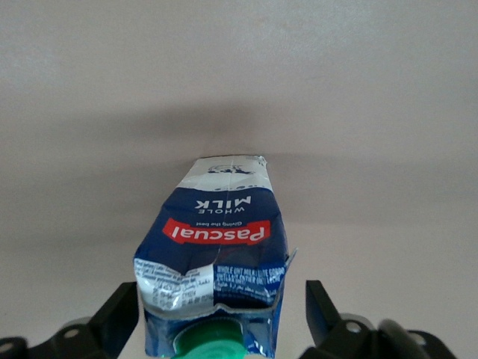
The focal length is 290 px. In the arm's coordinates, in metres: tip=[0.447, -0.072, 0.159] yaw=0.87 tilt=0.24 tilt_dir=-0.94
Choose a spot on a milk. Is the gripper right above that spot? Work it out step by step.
Milk: at (221, 239)
Spot straight below the gripper: (237, 184)
Offset right in the image ≈ 0.002 m
Offset up in the image ≈ 0.037 m, after correcting for the viewing angle (in raw pixels, the point is below the landing spot)
Image right, in the arm's axes = (cos(yaw), sin(yaw)) = (cos(0.87), sin(0.87)) = (0.645, 0.764)
Image up, in the arm's axes = (-sin(yaw), cos(yaw)) = (-0.764, 0.645)
Move = offset right · image right + offset up · image up = 0.002 · (0.645, 0.764) + 0.037 · (-0.764, 0.645) = (-0.027, 0.025) m
Goal = tip + move = (0.447, -0.072) + (-0.027, 0.025) = (0.420, -0.047) m
Length of the move = √((-0.027)² + 0.025²) = 0.037 m
Lined up (within 0.02 m)? 0.037 ≥ 0.02, so no
